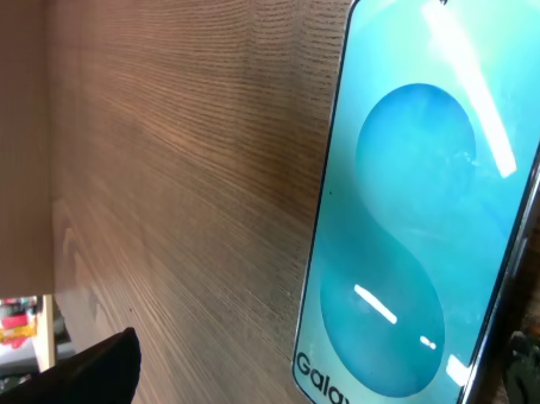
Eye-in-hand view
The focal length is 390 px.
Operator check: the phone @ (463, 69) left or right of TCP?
right
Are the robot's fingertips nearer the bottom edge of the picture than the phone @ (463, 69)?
yes
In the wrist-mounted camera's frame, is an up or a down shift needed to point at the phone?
up
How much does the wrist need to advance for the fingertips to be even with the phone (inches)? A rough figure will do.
1
